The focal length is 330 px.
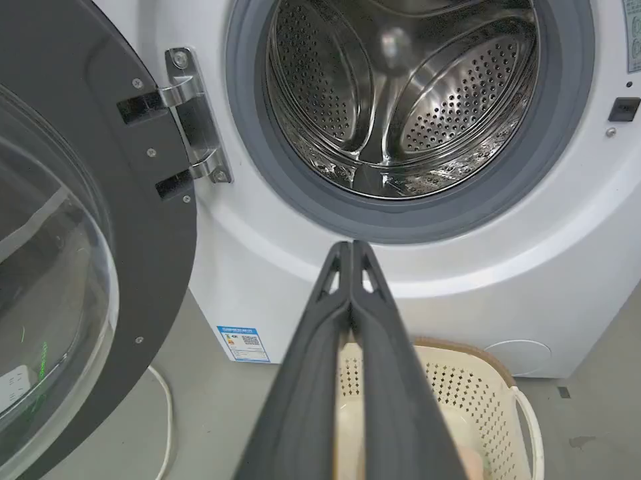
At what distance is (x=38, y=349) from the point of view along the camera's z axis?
32.8 centimetres

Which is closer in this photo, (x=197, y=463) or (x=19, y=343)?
(x=19, y=343)

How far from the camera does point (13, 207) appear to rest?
27.1 cm

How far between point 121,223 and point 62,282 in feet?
0.228

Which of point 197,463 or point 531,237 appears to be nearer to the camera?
point 531,237

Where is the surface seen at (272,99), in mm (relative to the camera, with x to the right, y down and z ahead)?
(-54, -162, 392)

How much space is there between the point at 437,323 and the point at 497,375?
0.361ft

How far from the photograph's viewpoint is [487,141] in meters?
0.384

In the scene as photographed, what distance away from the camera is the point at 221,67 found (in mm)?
344

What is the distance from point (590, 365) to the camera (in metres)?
0.543

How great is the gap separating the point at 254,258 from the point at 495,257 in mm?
323

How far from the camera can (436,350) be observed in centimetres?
47.6

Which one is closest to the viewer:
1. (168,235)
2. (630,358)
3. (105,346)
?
(105,346)

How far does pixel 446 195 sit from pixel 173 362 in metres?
0.631

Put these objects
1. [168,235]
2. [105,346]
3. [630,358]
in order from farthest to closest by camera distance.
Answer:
1. [630,358]
2. [168,235]
3. [105,346]

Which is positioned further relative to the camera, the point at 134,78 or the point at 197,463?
the point at 197,463

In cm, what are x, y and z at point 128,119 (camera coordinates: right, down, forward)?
(-16.9, -10.7, 31.4)

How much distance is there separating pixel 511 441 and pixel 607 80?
1.396 ft

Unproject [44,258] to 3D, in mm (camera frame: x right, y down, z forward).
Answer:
(-229, 16, 297)

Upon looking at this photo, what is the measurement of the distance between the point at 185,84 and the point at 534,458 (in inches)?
21.38

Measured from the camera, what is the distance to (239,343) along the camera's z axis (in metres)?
0.606

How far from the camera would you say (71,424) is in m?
0.333

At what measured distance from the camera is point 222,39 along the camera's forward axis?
32.9 centimetres
